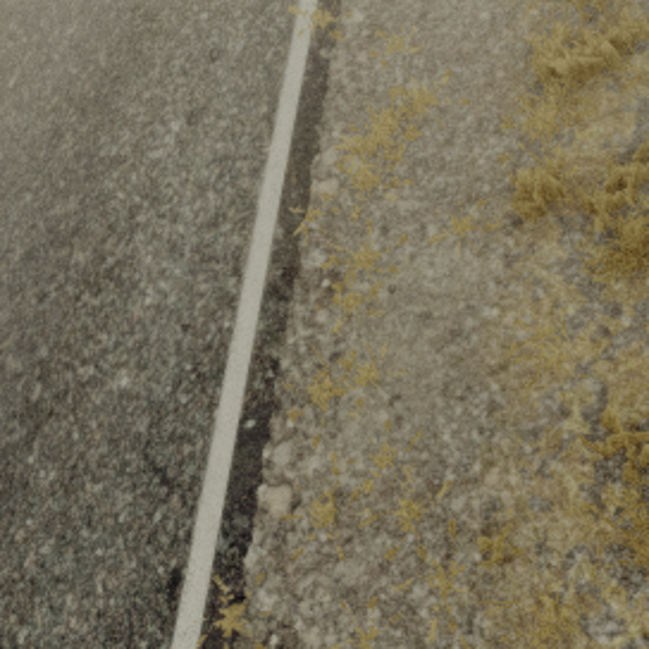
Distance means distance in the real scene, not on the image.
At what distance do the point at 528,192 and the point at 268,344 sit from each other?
209cm

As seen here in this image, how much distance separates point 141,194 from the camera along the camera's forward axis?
6492 millimetres

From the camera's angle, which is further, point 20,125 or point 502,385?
point 20,125

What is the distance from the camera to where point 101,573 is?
529 cm

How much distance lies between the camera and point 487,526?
4394 millimetres

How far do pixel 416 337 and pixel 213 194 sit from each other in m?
2.16

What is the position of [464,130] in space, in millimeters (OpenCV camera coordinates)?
(1055, -1455, 5503)

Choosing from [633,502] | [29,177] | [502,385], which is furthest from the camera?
[29,177]

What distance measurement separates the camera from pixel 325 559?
4805mm

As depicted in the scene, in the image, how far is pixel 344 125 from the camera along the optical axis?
19.8ft

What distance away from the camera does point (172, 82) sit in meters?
6.88

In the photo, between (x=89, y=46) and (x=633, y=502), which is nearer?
(x=633, y=502)

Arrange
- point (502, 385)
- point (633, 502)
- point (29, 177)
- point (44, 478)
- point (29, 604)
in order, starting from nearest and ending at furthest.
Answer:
1. point (633, 502)
2. point (502, 385)
3. point (29, 604)
4. point (44, 478)
5. point (29, 177)

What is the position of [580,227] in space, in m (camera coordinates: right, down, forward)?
(1.69, -0.64, 4.78)

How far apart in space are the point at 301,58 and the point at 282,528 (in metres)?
3.77

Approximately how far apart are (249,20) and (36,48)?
97.6 inches

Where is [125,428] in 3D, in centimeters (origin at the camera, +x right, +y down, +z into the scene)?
(-135, 70, 566)

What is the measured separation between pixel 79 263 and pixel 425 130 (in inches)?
118

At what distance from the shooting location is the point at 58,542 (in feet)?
18.1

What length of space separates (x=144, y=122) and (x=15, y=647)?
162 inches

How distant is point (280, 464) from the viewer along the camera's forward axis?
5.16 m

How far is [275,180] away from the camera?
235 inches

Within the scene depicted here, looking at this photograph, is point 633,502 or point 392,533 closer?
point 633,502
